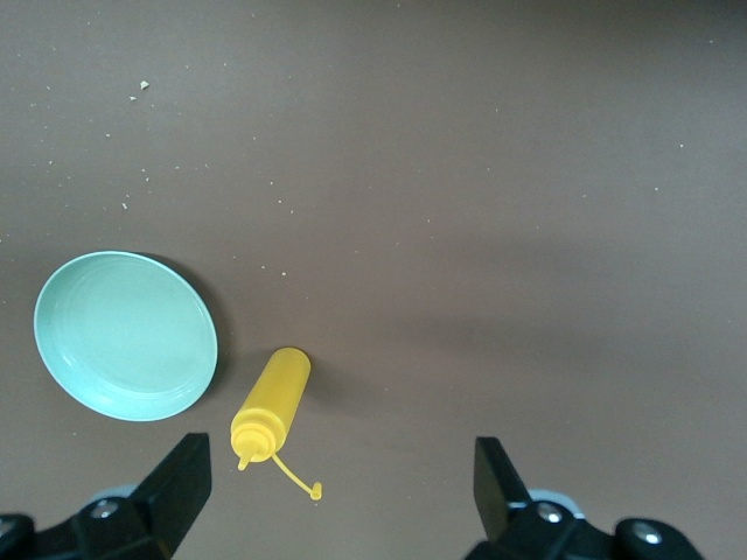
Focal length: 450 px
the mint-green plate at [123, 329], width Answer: around 198 millimeters
